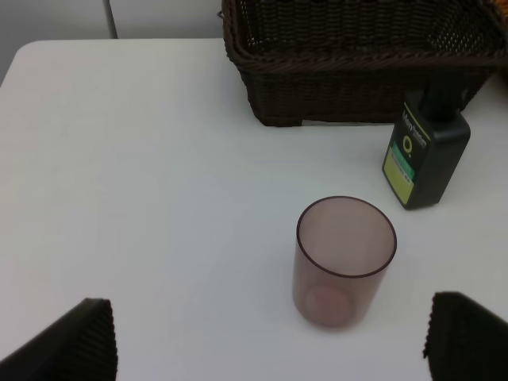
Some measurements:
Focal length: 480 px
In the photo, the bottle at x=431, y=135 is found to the right of the gripper.
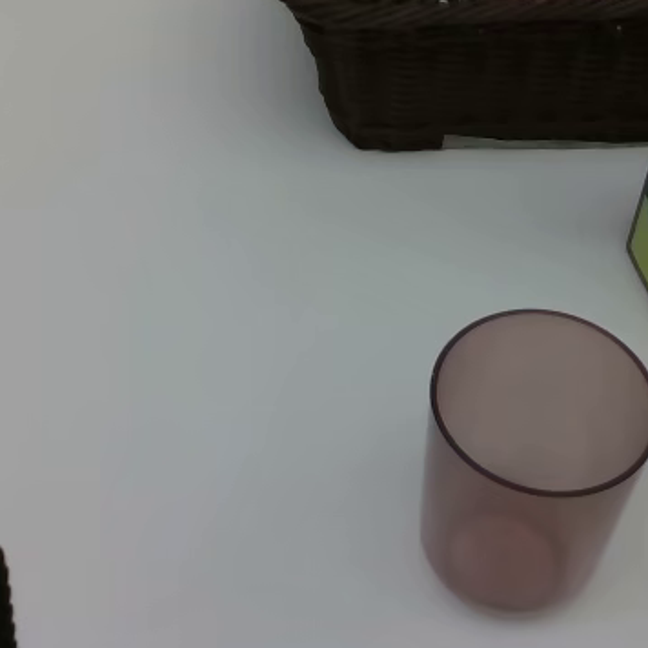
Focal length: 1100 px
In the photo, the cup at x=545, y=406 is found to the right of the gripper.
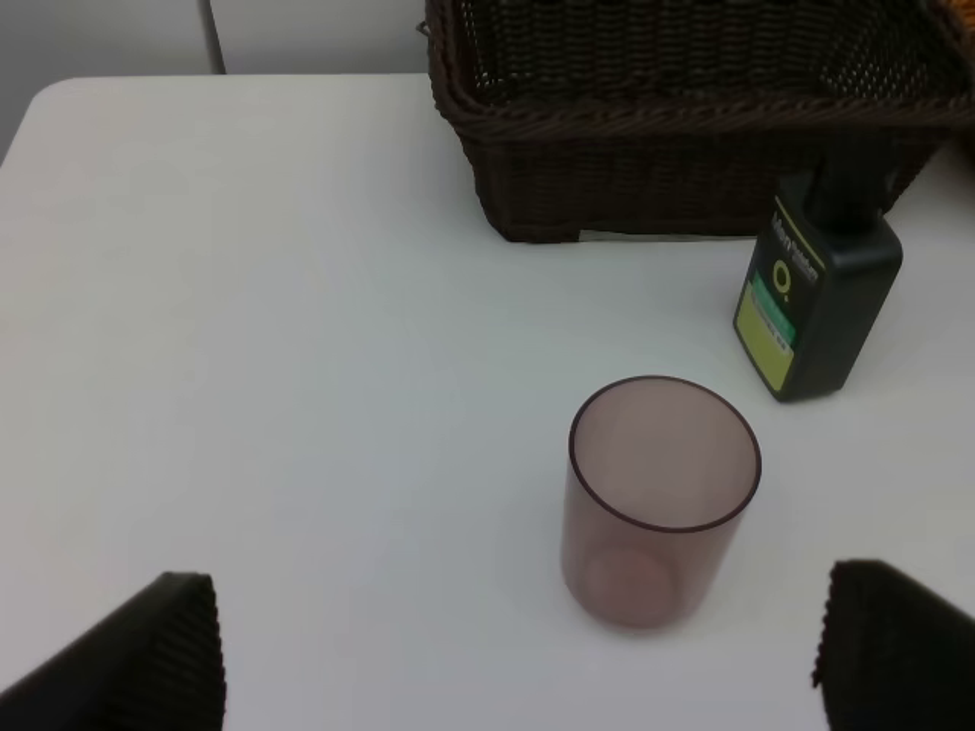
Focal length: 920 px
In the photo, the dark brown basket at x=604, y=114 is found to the right of the gripper.
